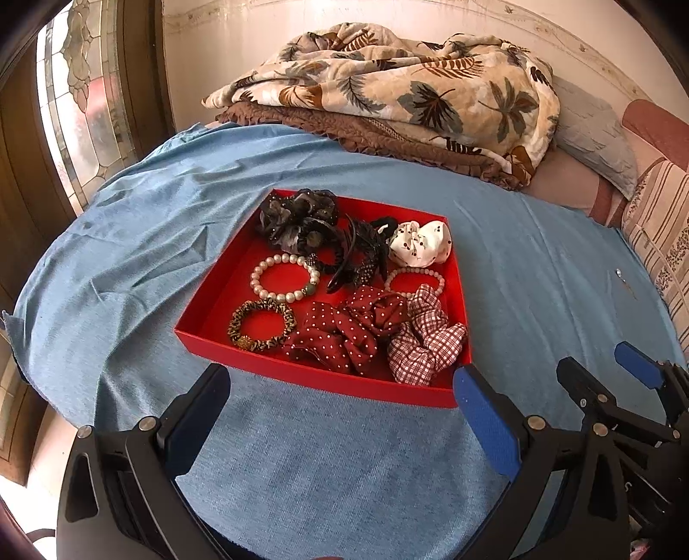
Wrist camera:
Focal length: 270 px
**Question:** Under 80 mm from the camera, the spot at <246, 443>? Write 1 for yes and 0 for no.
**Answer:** 0

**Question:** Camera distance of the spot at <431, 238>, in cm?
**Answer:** That's 26.2 cm.

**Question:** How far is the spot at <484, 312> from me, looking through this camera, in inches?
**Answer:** It's roughly 10.4 in from the lens.

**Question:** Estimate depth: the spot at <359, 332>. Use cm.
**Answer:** Depth: 18.5 cm.

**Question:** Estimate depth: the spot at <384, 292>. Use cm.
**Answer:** 20.7 cm or so.

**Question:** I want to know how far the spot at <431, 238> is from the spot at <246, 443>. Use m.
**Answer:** Roughly 0.254 m.

